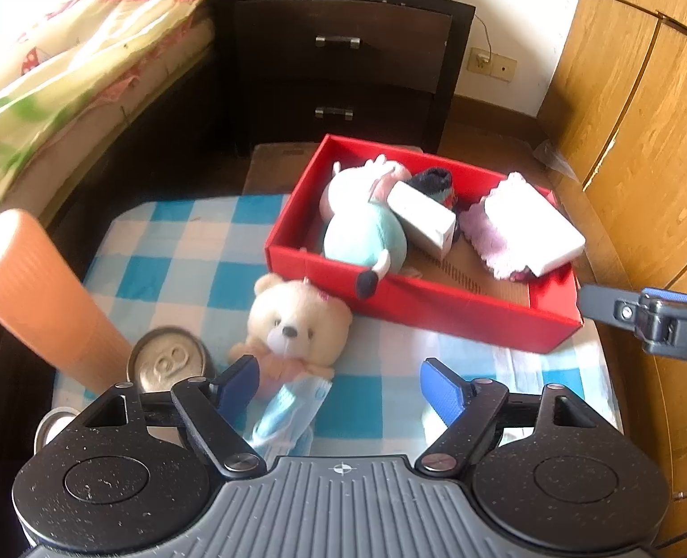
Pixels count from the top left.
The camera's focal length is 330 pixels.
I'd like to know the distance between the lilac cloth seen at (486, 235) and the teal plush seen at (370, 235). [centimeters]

14.2

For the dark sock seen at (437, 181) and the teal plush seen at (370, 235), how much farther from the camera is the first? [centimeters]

4.4

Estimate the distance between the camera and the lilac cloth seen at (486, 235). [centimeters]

32.5

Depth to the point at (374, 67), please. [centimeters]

61.4

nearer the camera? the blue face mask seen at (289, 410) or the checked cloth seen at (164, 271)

blue face mask

